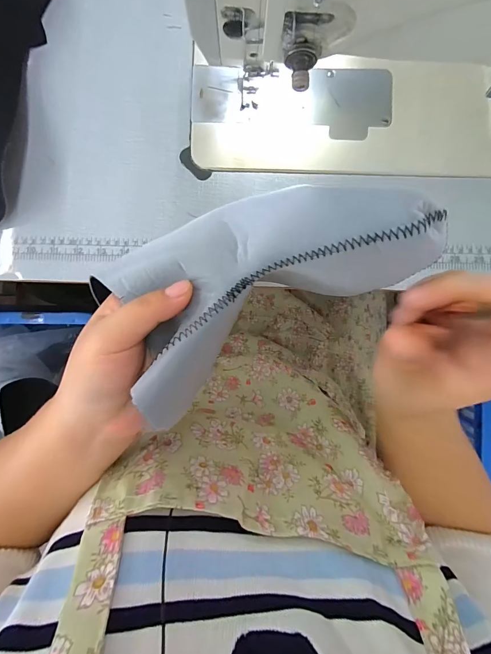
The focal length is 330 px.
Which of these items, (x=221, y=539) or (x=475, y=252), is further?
(x=475, y=252)

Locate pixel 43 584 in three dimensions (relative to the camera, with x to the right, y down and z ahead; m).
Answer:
(-0.108, 0.133, 0.196)

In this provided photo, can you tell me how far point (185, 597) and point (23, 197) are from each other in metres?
0.385

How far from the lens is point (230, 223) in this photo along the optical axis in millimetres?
204

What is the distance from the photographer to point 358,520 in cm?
24.6

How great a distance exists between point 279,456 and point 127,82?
412 mm

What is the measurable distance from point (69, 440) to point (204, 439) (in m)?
0.106

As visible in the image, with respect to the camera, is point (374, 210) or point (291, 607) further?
point (291, 607)

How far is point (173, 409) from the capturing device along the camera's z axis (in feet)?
0.658

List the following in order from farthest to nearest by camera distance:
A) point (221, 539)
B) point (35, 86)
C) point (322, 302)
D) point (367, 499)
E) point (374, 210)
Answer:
point (322, 302) > point (35, 86) > point (367, 499) > point (221, 539) > point (374, 210)

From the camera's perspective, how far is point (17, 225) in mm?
350

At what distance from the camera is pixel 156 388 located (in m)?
0.192

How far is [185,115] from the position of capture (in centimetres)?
34.0

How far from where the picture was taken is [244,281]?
193 millimetres

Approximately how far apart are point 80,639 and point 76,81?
1.512 ft

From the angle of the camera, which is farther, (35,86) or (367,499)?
(35,86)

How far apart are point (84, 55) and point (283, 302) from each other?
423 mm

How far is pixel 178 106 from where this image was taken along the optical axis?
33.8cm

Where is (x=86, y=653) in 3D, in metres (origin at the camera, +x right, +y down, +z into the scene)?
(-0.071, 0.141, 0.168)

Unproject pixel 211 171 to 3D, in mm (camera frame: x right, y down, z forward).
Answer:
(-39, -175, 348)

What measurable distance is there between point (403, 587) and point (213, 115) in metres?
0.426

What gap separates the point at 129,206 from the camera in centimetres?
34.9

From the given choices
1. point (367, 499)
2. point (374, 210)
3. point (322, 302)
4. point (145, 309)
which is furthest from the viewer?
point (322, 302)
